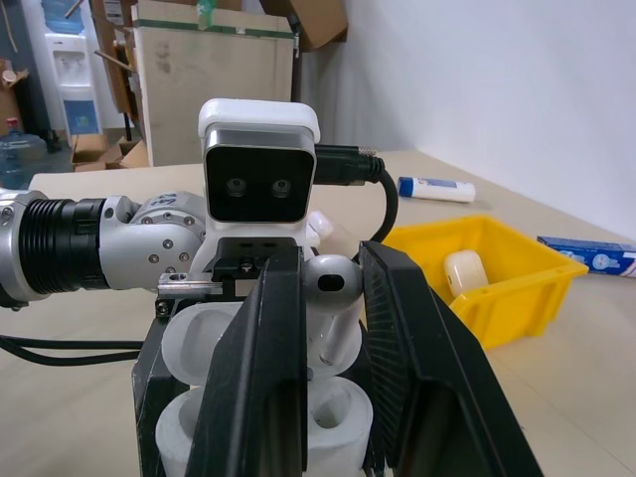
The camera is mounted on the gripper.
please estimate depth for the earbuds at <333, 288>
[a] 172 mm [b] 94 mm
[b]
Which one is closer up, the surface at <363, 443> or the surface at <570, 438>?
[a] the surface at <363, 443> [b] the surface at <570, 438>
[a]
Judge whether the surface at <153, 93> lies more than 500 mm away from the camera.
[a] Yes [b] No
[a]
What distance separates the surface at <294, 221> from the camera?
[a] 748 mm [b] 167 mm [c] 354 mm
[b]
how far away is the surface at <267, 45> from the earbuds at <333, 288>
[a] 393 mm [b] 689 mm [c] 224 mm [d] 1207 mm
[d]
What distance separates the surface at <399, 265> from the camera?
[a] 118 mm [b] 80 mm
[b]
